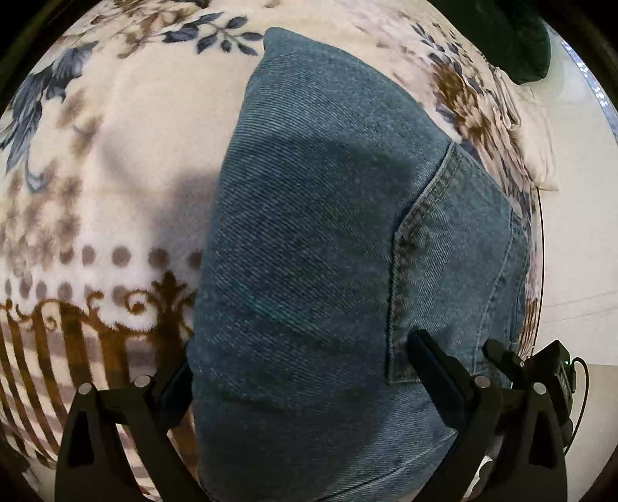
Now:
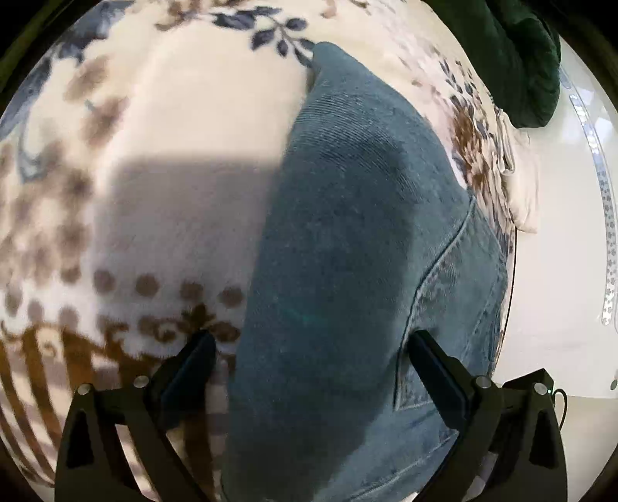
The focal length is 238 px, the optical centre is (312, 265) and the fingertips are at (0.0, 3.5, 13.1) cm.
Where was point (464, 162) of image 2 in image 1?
[455, 115]
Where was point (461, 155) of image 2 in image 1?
[449, 108]
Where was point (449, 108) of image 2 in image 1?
[427, 65]
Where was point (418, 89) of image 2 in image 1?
[383, 50]
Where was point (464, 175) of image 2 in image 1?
[456, 127]
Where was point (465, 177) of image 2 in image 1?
[458, 129]
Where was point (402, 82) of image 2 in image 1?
[362, 46]
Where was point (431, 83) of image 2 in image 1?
[401, 44]
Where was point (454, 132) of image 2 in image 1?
[437, 86]
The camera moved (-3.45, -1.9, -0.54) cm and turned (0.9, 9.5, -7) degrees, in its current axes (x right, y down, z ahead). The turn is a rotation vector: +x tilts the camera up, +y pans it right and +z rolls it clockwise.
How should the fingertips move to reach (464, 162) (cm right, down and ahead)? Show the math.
Same point in image 1: (455, 115)
Lens distortion: too large to triangulate
Depth ≈ 20.0 cm
Right of the camera ≈ 16.5 cm
Down from the camera ≈ -11.1 cm
From the fingertips = (right, down, depth) − fingertips = (16.5, -11.1, 20.0) − (0.0, 3.5, 13.1) = (16.5, -14.6, 6.9) cm
Would closing now pinch that exact spot? no
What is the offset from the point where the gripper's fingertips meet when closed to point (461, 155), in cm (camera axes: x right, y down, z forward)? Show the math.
Same point in image 1: (449, 108)
Lens distortion: too large to triangulate
Depth ≈ 19.7 cm
Right of the camera ≈ 15.9 cm
Down from the camera ≈ -11.7 cm
From the fingertips = (right, down, depth) − fingertips = (15.9, -11.7, 19.7) − (0.0, 3.5, 13.1) = (15.9, -15.2, 6.6) cm
Would closing now pinch that exact spot? no
